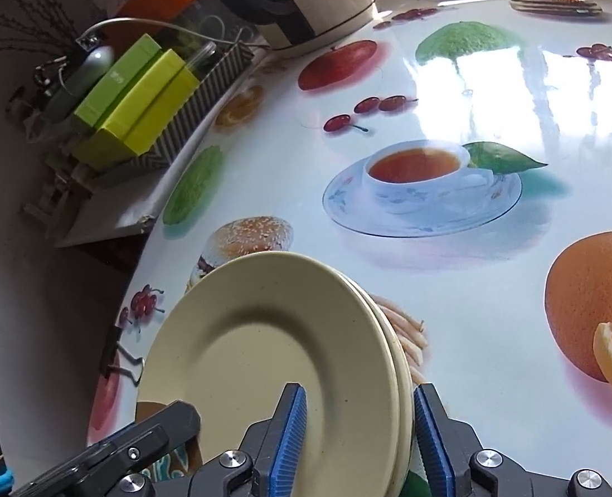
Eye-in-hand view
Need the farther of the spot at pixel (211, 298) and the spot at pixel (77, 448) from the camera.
spot at pixel (77, 448)

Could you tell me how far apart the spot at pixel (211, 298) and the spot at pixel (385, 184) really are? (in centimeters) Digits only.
11.0

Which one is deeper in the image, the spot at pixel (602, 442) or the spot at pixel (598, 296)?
spot at pixel (598, 296)

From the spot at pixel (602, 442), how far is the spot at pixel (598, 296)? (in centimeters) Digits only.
5.7

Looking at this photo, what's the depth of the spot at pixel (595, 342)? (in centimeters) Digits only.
8.9

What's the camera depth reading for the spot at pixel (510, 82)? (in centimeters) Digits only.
17.3

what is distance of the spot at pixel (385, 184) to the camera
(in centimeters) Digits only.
18.3

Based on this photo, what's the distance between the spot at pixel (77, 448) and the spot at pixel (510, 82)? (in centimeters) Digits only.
129.0

